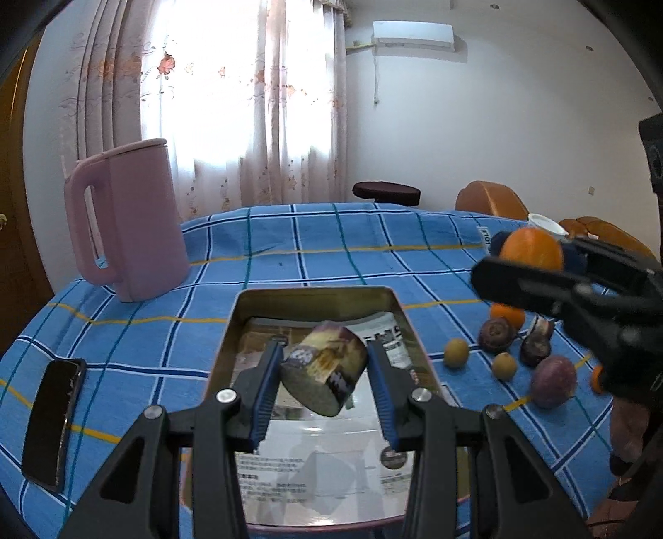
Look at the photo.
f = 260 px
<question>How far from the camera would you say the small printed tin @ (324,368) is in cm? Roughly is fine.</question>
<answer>Approximately 9 centimetres.</answer>
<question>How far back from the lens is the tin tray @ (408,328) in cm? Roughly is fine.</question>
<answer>I'd estimate 20 centimetres.</answer>
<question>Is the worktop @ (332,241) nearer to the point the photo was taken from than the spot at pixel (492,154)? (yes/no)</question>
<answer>Yes.</answer>
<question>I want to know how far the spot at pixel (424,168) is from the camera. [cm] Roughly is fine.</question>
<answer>Close to 220 centimetres.</answer>
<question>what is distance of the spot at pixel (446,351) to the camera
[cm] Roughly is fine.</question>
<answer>Its depth is about 20 centimetres.</answer>
